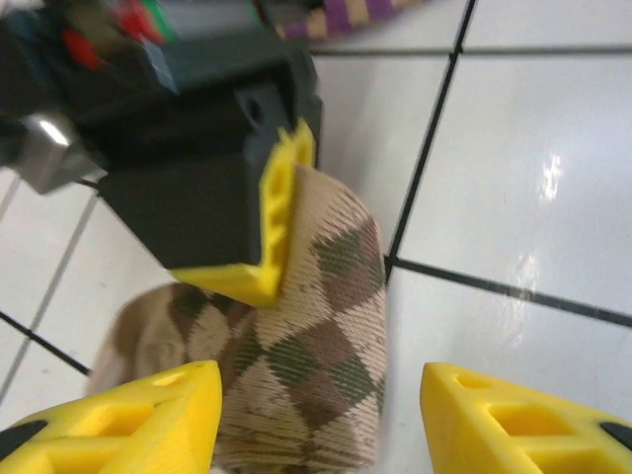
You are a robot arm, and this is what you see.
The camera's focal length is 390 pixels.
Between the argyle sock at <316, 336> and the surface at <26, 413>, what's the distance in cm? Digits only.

20.2

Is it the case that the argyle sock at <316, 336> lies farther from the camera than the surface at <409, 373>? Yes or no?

no

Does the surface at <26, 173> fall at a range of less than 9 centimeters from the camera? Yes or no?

no

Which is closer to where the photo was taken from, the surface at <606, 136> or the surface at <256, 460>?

surface at <256, 460>

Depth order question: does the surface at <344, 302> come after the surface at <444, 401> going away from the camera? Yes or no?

yes

